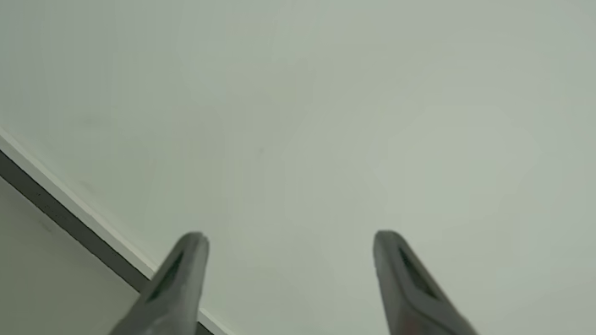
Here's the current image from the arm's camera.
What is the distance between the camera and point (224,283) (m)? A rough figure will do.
Approximately 0.77 m.
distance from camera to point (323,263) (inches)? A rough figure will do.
About 30 in.
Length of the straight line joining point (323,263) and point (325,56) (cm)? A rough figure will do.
Close to 37 cm.
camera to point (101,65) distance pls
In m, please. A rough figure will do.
Its depth is about 0.61 m.
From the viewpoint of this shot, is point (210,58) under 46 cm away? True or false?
false
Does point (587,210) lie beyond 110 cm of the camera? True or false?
false
